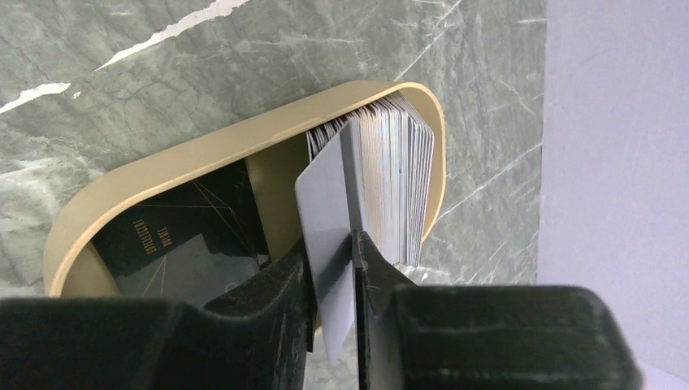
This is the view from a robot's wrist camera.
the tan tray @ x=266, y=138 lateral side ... left
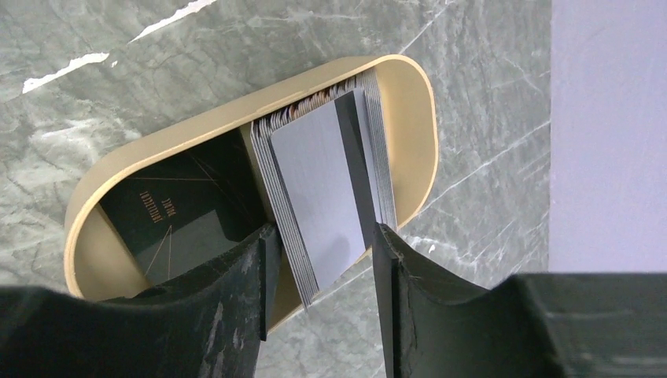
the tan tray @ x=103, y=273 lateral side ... left
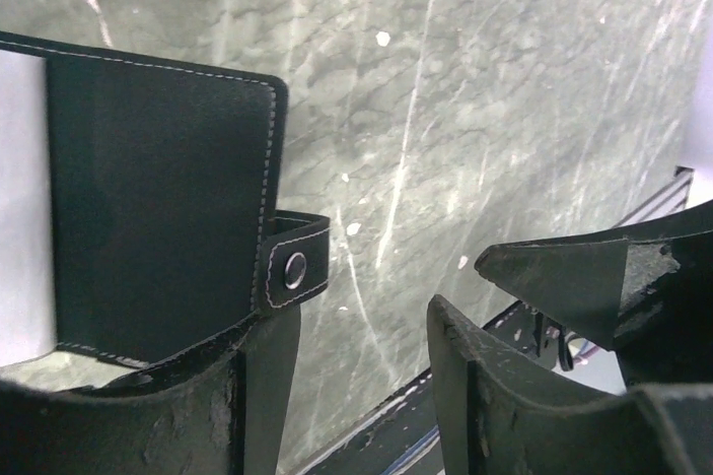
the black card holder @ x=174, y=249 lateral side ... left
